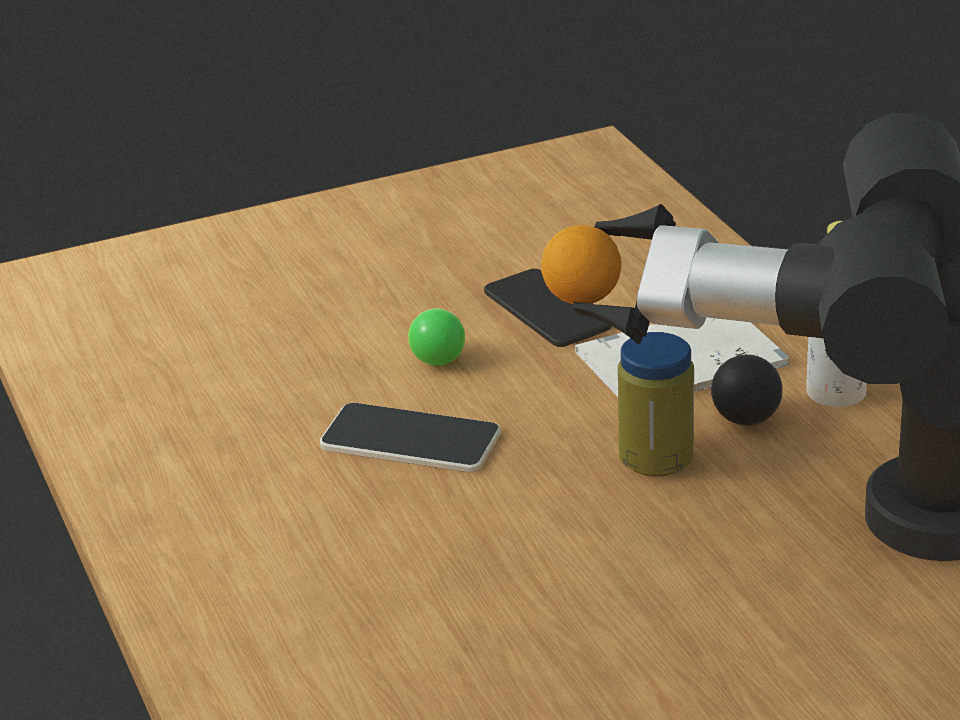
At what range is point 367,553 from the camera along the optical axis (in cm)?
187.0

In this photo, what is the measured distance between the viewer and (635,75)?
4.375 metres

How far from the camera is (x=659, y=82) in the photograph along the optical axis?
14.239ft

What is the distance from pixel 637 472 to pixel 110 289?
26.16 inches

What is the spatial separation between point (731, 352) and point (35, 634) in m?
1.213

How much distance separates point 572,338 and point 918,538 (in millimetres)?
471

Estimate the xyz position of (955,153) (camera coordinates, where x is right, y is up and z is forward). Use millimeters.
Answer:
(378, 164, 1704)

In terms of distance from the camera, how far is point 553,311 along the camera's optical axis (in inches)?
86.55

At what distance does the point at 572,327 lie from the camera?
7.116 ft

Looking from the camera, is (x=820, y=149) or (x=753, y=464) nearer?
(x=753, y=464)

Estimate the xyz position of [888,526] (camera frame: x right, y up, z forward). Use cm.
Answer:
(34.9, -14.2, 183.0)

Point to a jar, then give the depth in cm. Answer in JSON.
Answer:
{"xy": [656, 404], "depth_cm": 190.4}

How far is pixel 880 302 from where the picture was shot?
157.7 cm

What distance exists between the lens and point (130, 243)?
7.826ft

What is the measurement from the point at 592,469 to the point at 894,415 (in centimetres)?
29.6

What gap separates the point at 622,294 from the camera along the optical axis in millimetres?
2238

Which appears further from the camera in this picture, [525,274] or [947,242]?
[525,274]

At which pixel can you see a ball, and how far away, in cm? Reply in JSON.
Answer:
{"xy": [436, 337], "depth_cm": 209.7}
